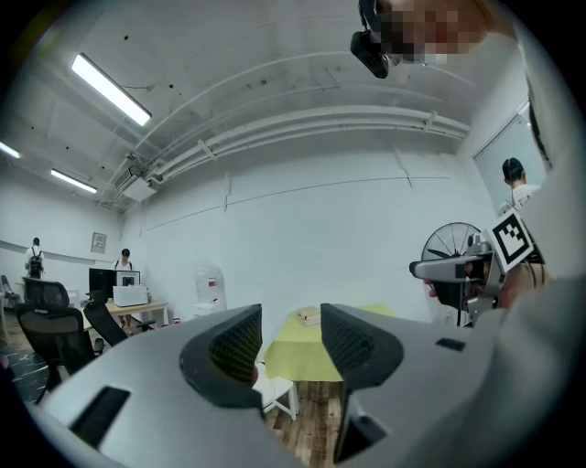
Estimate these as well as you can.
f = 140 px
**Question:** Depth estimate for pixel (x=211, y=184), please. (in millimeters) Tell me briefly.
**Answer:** From the viewpoint of this photo, pixel (x=211, y=184) is 2002 mm away.

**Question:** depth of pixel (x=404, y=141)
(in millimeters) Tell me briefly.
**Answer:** Pixel (x=404, y=141) appears at a camera distance of 1515 mm.

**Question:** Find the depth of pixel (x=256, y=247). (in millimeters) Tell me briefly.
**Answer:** Pixel (x=256, y=247) has a depth from the camera of 1615 mm.

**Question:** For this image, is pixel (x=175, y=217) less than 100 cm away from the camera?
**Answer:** No

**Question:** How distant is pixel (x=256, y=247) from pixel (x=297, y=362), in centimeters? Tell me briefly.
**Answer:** Pixel (x=297, y=362) and pixel (x=256, y=247) are 122.4 cm apart.

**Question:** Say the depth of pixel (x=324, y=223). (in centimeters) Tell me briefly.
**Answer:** Pixel (x=324, y=223) appears at a camera distance of 150.7 cm.

